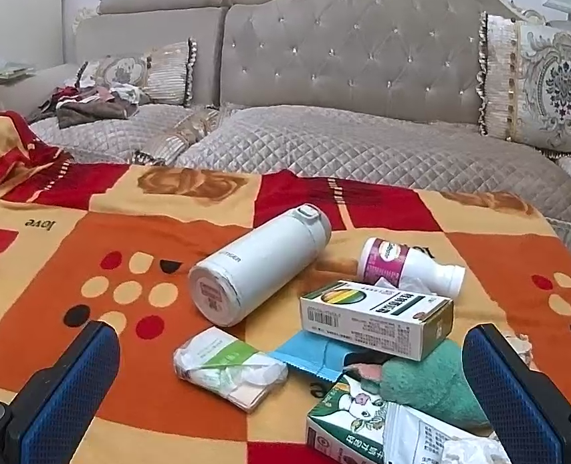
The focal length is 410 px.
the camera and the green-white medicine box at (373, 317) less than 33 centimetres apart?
Yes.
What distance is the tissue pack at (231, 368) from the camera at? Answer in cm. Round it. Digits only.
30
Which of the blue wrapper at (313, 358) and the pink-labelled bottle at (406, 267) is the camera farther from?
pink-labelled bottle
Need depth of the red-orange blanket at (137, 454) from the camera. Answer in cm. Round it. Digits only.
24
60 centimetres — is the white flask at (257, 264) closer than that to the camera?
Yes.
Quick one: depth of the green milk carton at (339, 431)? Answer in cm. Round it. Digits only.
23
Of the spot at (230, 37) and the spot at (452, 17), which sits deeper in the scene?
spot at (230, 37)
